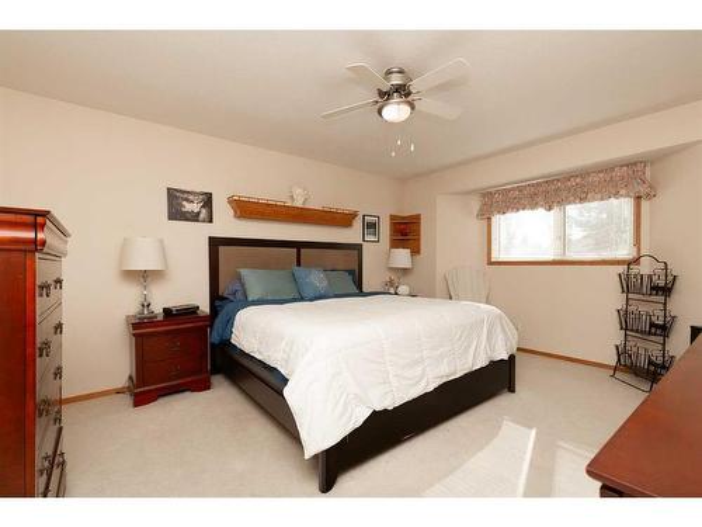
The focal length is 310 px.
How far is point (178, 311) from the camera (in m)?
2.76
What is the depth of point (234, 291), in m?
3.17
